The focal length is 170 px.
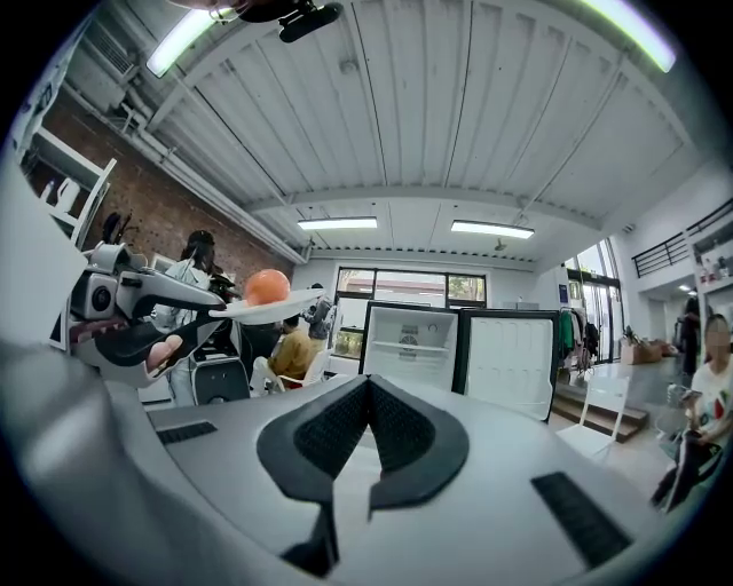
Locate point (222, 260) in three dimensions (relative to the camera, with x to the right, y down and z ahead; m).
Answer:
(-2.429, -0.491, 2.402)

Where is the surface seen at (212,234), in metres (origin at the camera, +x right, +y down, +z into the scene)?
(-2.462, -0.885, 2.146)

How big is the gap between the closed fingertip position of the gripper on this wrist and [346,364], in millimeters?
3968

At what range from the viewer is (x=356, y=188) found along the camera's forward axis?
2137 mm

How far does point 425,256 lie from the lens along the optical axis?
377.5cm

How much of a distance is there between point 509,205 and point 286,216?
140.67 inches

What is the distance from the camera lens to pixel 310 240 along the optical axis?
3.74 metres

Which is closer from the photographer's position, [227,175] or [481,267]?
[227,175]

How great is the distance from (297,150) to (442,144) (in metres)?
1.64

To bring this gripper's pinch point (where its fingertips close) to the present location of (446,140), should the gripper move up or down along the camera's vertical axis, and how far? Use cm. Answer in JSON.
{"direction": "up", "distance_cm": 158.2}

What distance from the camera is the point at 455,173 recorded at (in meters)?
1.72

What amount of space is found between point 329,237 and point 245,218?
5.722ft

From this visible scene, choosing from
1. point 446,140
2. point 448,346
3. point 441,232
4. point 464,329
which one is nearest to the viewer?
point 464,329

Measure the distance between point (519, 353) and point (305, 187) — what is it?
2879 millimetres

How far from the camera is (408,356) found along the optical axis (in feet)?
2.83

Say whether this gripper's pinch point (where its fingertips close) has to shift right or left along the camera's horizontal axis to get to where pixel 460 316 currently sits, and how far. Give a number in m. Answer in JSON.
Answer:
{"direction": "right", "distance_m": 0.393}

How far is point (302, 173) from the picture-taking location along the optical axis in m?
2.00

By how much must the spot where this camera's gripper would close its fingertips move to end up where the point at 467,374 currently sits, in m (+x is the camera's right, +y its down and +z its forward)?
(0.393, 0.274, 0.462)

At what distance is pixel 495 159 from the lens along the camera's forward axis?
1.38m

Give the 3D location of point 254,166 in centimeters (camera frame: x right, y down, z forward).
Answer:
(-150.2, -165.2, 178.8)

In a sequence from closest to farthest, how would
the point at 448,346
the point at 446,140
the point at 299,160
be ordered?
the point at 448,346 < the point at 446,140 < the point at 299,160

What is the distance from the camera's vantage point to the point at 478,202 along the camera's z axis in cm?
179.7

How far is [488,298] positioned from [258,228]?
4900 millimetres

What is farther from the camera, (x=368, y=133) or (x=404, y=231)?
(x=404, y=231)

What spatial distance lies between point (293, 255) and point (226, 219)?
1.69 m

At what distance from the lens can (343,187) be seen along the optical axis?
2.20m

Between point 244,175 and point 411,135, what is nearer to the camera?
point 411,135
